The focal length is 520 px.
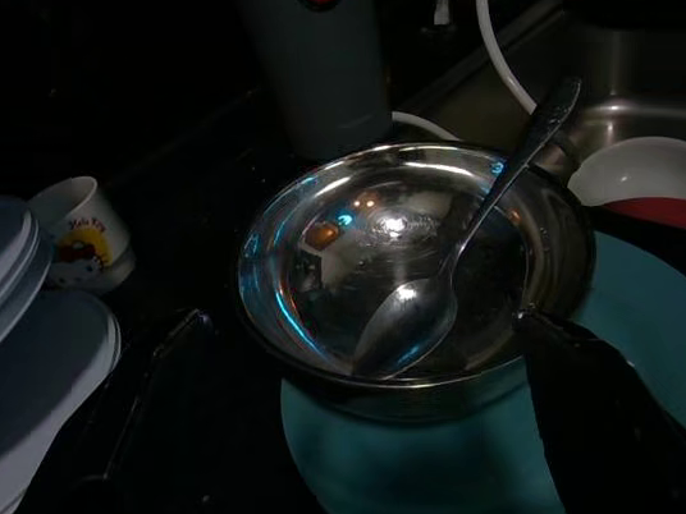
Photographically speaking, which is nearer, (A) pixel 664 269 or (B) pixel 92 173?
(A) pixel 664 269

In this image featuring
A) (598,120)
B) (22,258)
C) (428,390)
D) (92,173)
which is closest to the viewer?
(428,390)

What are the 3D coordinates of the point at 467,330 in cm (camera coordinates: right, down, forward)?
(6.1, 3.6, 25.7)

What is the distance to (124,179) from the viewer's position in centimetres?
51.7

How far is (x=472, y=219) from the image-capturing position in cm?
27.7

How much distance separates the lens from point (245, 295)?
0.841 feet

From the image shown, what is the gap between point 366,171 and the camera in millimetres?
305

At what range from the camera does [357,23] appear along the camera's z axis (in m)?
0.450

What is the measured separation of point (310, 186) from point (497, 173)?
0.342 ft

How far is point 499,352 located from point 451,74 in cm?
49.4

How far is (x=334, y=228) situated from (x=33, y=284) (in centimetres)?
16.7

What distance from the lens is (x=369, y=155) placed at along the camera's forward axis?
0.307 meters

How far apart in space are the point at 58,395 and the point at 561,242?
0.329 m

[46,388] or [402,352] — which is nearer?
[402,352]

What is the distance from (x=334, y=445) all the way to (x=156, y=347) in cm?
18.8

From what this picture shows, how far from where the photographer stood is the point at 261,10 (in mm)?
449

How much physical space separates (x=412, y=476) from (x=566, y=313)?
3.88 inches

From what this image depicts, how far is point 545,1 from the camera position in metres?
0.739

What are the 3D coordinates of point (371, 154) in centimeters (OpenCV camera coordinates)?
(1.7, -6.1, 30.7)

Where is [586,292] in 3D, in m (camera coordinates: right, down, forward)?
(0.101, 0.015, 0.218)

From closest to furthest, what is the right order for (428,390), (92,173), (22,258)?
(428,390), (22,258), (92,173)

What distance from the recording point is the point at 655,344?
0.253 metres
